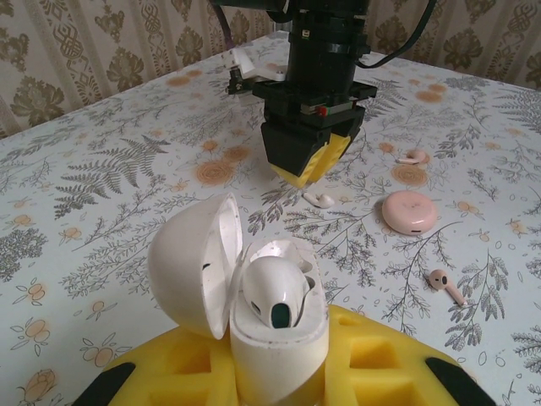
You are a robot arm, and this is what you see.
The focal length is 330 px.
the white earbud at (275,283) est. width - 14 millimeters.
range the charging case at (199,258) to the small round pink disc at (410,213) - 271 millimeters.
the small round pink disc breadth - 47 millimeters.
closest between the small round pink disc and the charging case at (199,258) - The charging case.
